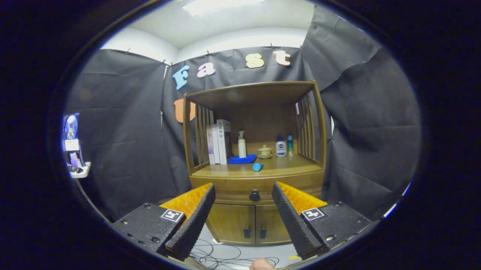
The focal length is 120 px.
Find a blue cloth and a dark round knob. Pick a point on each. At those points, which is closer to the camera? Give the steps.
Blue cloth: at (236, 160), depth ≈ 63.6 cm
Dark round knob: at (254, 197), depth ≈ 38.2 cm
Depths: 38.2 < 63.6
Answer: dark round knob
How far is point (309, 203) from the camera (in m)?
0.080
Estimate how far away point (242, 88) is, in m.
0.460
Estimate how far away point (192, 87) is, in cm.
114.1
